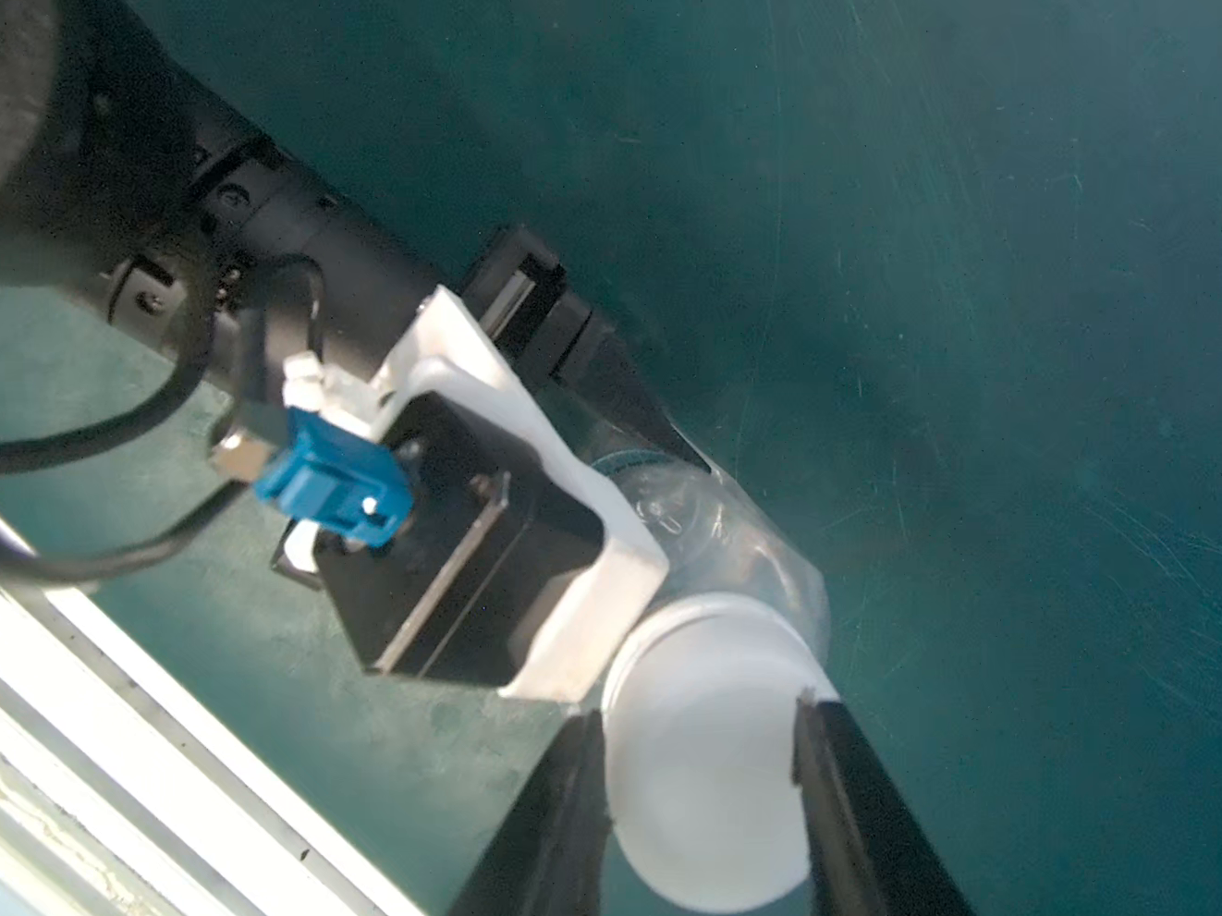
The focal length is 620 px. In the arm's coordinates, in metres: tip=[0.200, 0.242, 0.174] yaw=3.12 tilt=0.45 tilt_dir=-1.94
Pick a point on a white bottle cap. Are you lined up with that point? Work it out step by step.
White bottle cap: at (706, 761)
Spot straight below the gripper: (686, 743)
Offset right in the image ≈ 0.003 m
Offset up in the image ≈ -0.003 m
Image right, in the arm's axes = (cos(yaw), sin(yaw)) = (cos(3.12), sin(3.12)) = (-1.000, 0.022)
Image up, in the arm's axes = (-sin(yaw), cos(yaw)) = (-0.022, -1.000)
Move = offset right × image right + offset up × image up = 0.003 × (-1.000, 0.022) + (-0.003) × (-0.022, -1.000) = (-0.003, 0.003) m
Target = tip + move = (0.200, 0.242) + (-0.003, 0.003) = (0.197, 0.245) m
Distance to move = √((-0.003)² + 0.003²) = 0.004 m
Lined up (within 0.02 m)? 0.004 < 0.02, so yes
